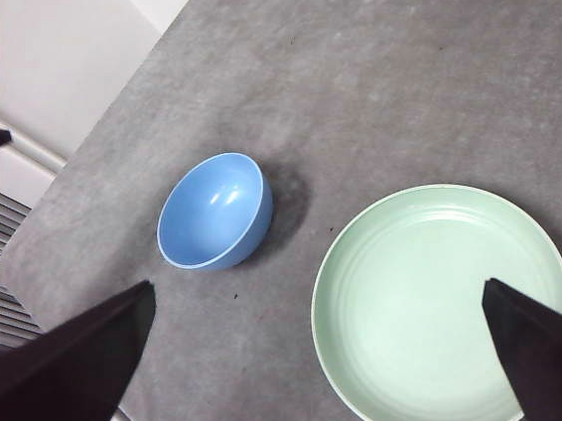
Where is the green plate at pixel [404, 347] left-right relative to the gripper fingers, and how far? In inches, please.

2.7 inches to the right

The green plate at pixel [404, 347] - up or down from the tool axis in the wrist image?

Down

How far should I advance the hand so its fingertips are level with the blue bowl at pixel [214, 219]? In inches, please.

14.6 inches

depth of the green plate at pixel [404, 347]
In inches, please.

14.0 inches

